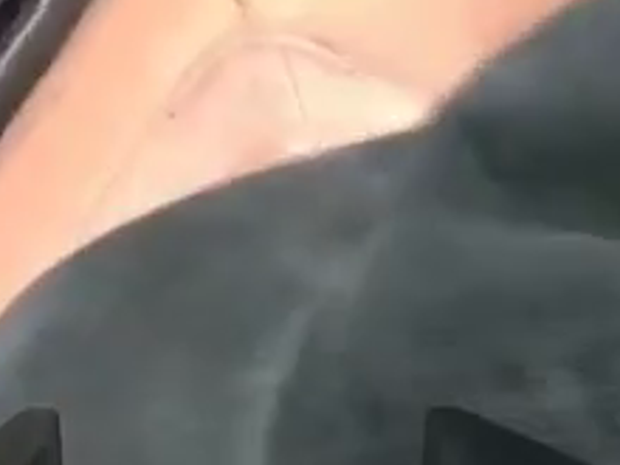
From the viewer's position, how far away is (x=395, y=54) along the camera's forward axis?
0.262m

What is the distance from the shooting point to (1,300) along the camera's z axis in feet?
0.842

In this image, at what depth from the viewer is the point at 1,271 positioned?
0.849ft

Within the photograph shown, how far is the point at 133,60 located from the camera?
0.271 m

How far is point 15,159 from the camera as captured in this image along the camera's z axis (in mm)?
267

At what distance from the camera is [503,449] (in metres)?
0.095

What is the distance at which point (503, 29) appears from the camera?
26.0 centimetres

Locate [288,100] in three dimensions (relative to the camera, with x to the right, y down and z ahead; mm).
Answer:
(-7, -37, 262)

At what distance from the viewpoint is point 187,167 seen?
0.260m

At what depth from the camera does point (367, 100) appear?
0.259 meters
